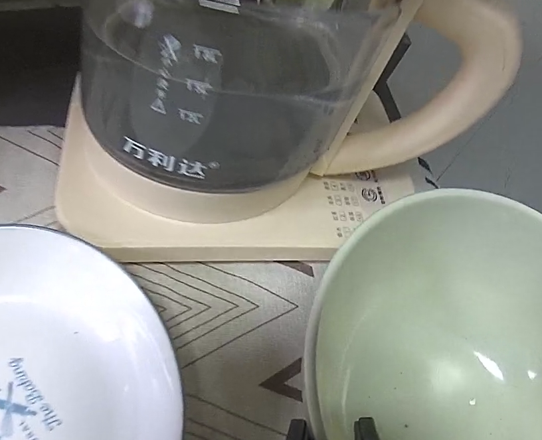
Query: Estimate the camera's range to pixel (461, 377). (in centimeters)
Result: around 20.1 centimeters
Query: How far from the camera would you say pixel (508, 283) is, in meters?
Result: around 0.199 meters
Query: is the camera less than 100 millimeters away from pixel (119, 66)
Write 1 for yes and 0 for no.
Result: 0
